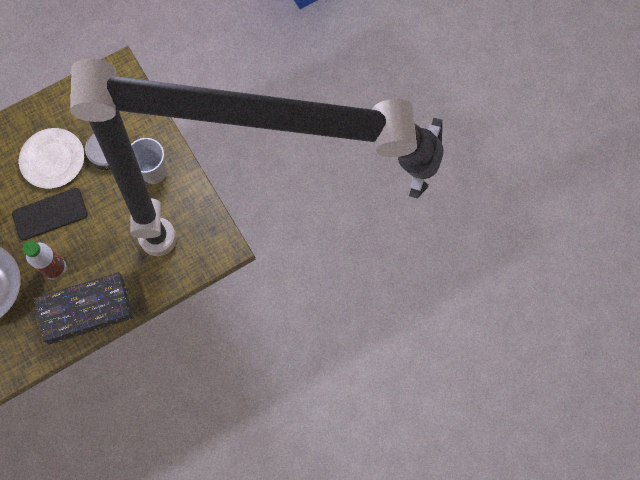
<question>Not the pixel distance, the real one: how far is the phone at (49, 214) from point (91, 116)?</question>
<answer>Roughly 70 cm.</answer>
<question>distance from camera to the cup at (150, 159)?</question>
<answer>Estimated at 177 cm.</answer>
<question>how far is the cup at (150, 159) from the plate at (51, 158) in real life</question>
<answer>approx 22 cm</answer>
<question>Between point (584, 335) and the bottle at (44, 260), what's the distance?</question>
<answer>They're about 167 cm apart.</answer>
